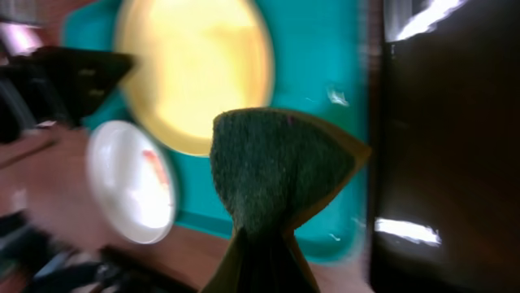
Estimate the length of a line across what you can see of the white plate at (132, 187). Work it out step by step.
True span ≈ 18.7 cm
Edges: (103, 125), (160, 239)
Apparent span = √((160 − 103)² + (239 − 125)²) = 127 px
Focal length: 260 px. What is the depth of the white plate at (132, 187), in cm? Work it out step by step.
Distance = focal length × true span ÷ apparent span = 260 × 18.7 ÷ 127 = 38.3 cm
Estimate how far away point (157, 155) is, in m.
0.349
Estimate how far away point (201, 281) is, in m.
0.408
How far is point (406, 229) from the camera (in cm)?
23.5
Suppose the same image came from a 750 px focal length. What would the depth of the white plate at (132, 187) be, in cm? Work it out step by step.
Distance = focal length × true span ÷ apparent span = 750 × 18.7 ÷ 127 = 110.4 cm
